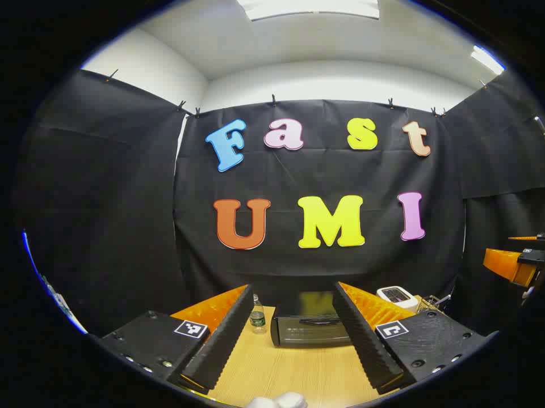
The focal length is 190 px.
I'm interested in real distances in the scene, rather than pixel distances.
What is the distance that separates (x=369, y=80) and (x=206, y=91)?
1.42 metres

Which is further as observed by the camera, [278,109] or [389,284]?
[278,109]

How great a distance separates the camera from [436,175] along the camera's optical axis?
2.289 ft

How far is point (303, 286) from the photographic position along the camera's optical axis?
796 mm

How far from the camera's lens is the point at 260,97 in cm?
115.7

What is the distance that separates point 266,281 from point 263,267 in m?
0.09

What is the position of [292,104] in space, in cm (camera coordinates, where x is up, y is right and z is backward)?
(69.5, 9.8, -95.3)

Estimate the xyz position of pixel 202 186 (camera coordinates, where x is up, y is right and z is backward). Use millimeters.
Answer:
(112, -389, -944)

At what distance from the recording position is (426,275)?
66.1 centimetres

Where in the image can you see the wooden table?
[299, 374]

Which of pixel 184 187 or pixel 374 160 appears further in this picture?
pixel 184 187

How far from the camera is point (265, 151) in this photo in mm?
928

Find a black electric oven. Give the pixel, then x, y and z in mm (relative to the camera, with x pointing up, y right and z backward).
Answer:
[310,325], at (-394, 94, -397)

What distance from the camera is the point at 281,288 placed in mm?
811

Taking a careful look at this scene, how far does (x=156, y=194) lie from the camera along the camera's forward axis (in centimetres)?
82.0

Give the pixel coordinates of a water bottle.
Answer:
[258, 317]

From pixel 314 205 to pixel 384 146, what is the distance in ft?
1.86

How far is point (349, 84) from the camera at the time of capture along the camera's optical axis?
3.246 ft

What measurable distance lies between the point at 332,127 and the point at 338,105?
207 millimetres

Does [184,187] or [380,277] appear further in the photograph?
[184,187]
